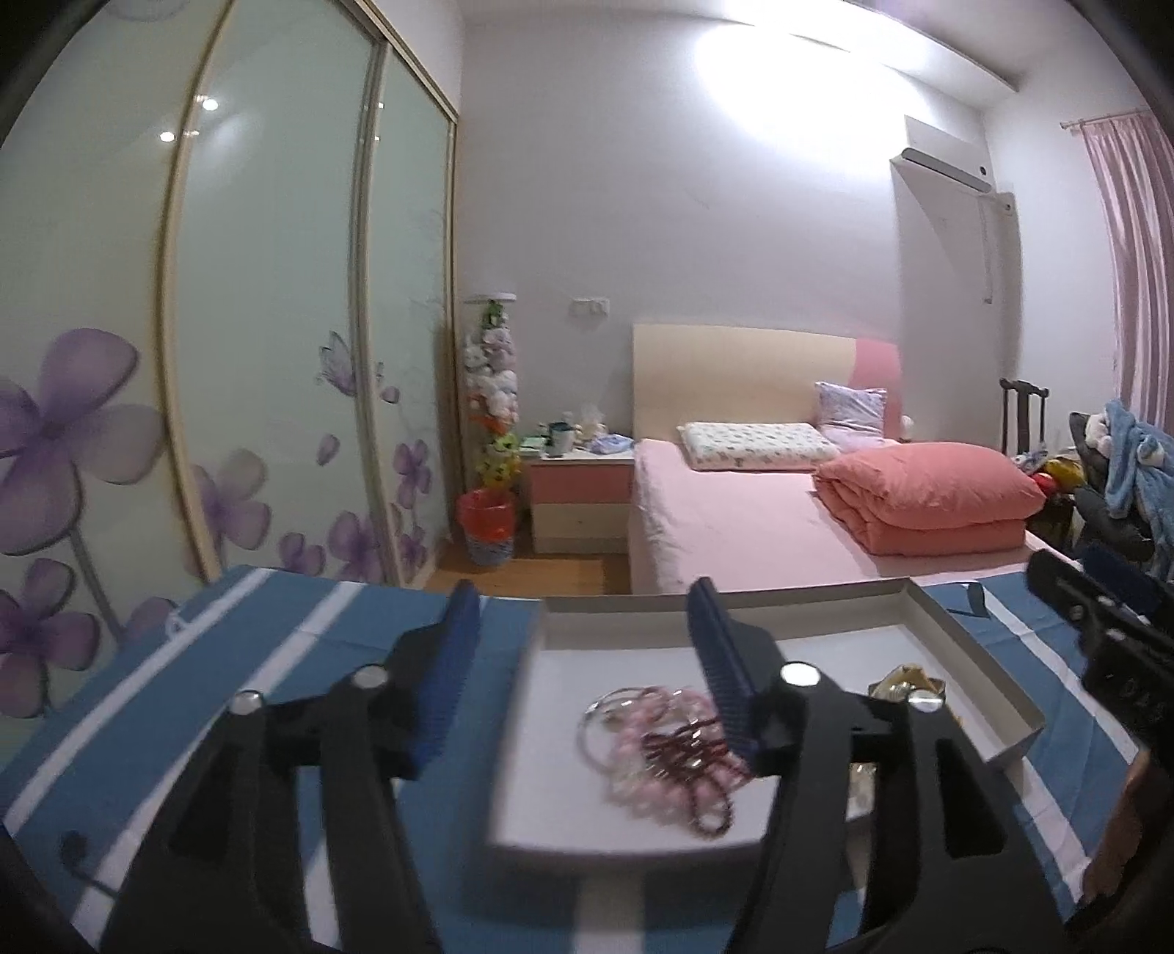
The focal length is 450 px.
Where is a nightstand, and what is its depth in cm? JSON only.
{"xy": [580, 494], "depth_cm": 191.7}
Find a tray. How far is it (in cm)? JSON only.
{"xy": [552, 813], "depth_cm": 18.1}
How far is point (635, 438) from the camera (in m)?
2.122
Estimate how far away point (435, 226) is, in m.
1.761
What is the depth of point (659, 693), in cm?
25.3
